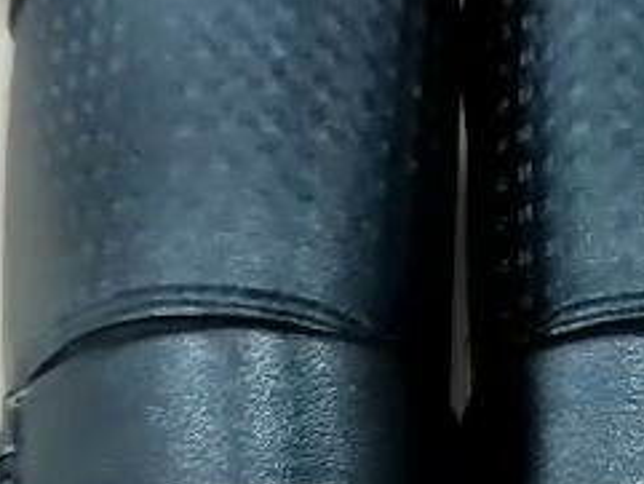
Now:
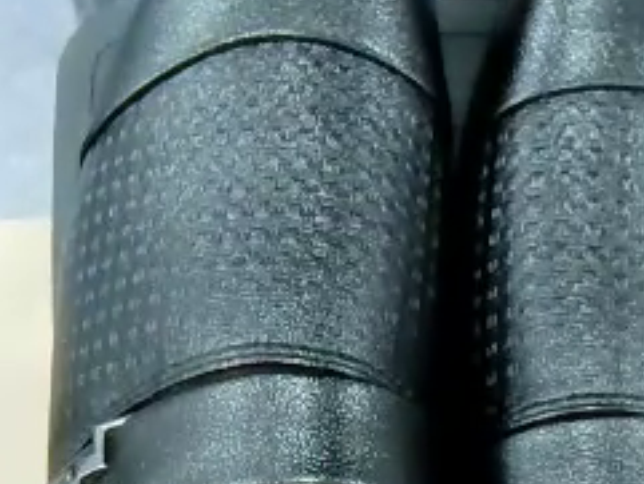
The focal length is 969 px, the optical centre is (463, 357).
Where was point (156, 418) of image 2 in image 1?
moved
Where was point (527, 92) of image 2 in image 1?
moved
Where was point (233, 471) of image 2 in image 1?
moved
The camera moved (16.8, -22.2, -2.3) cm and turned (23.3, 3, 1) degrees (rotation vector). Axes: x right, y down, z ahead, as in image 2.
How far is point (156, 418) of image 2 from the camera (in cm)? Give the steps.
Match in image 1: it moved, so can't triangulate
Depth by eye ≈ 15.4 cm
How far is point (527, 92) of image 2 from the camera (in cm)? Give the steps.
Match in image 1: it moved, so can't triangulate
Depth by eye ≈ 19.1 cm
